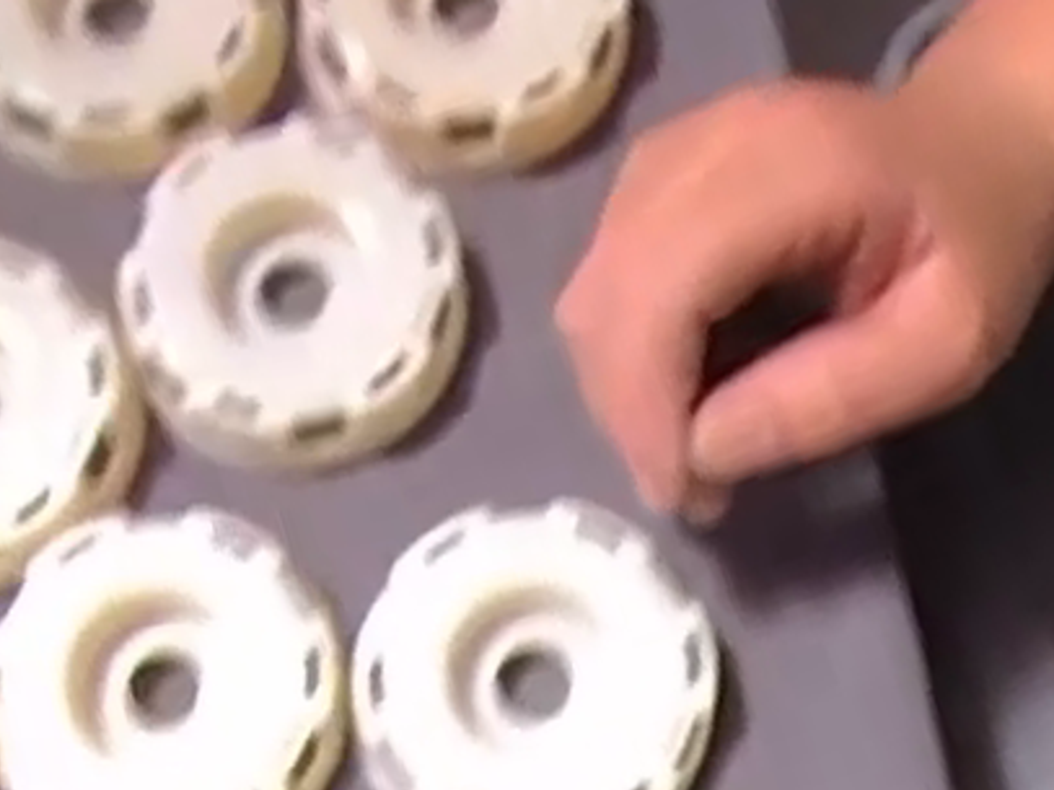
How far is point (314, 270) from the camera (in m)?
0.371
